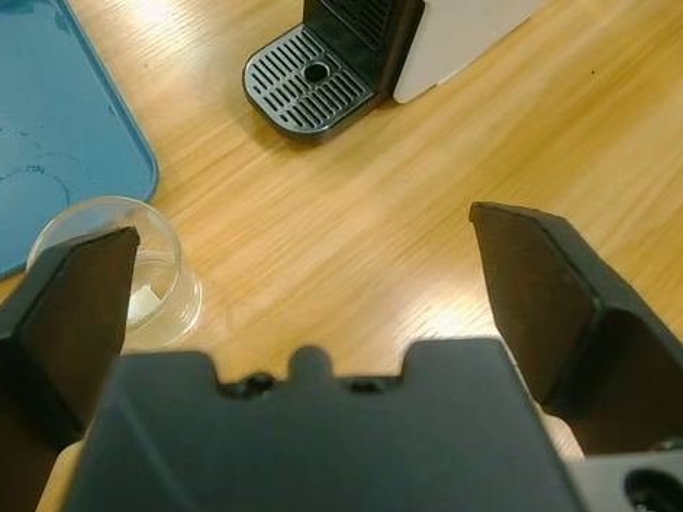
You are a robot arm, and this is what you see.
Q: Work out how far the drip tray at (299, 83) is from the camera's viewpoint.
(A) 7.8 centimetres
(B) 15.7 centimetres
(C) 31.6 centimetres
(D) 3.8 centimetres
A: (C)
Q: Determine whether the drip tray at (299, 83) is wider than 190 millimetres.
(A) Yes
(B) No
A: (B)
